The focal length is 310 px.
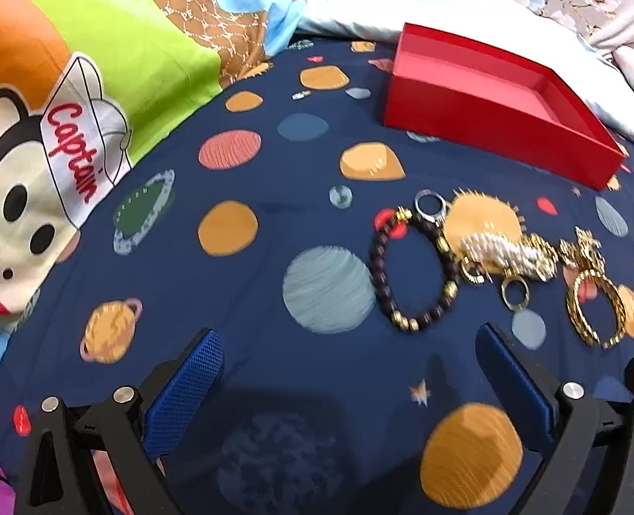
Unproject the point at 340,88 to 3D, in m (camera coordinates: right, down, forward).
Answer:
(0.022, -0.171, 0.280)

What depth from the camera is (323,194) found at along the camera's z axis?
191 mm

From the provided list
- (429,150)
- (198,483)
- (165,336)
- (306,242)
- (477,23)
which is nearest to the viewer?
(198,483)

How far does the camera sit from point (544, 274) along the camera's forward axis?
15.2 centimetres

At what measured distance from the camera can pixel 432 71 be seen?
0.32m

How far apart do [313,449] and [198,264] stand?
10.9 cm

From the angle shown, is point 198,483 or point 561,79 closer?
point 198,483

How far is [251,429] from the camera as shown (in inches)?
4.56

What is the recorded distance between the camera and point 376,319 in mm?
147

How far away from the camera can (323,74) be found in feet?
0.99

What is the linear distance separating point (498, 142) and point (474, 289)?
5.65 inches

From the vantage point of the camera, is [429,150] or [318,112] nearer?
[429,150]

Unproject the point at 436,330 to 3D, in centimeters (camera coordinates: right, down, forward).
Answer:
(5.8, 3.7, 14.3)

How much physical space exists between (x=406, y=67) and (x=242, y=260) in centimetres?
32.2

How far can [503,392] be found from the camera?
0.09 m

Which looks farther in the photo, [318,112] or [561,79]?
[561,79]

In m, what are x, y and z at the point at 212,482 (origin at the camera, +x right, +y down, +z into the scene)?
(-0.046, 0.094, 0.099)

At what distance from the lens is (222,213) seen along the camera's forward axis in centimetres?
18.1

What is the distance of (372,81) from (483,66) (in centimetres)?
20.3

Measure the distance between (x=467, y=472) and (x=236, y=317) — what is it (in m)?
0.13

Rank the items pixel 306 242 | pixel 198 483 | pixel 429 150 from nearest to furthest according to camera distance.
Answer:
1. pixel 198 483
2. pixel 306 242
3. pixel 429 150

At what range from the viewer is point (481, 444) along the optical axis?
10.9cm

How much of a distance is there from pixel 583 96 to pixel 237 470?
60.3 centimetres
